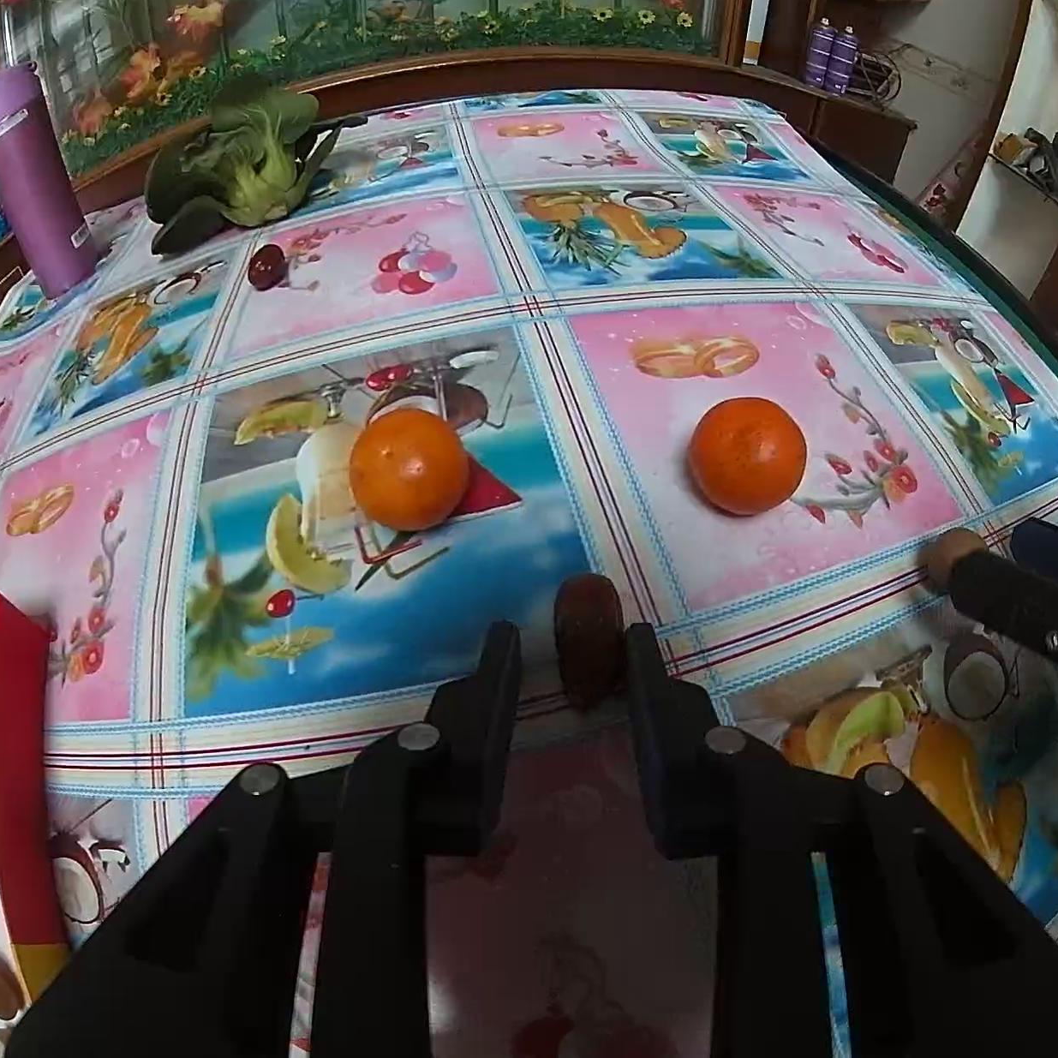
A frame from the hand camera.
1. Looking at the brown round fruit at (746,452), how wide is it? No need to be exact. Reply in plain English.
I'd estimate 33 millimetres.
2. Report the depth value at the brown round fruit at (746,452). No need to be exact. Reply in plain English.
Close to 134 millimetres.
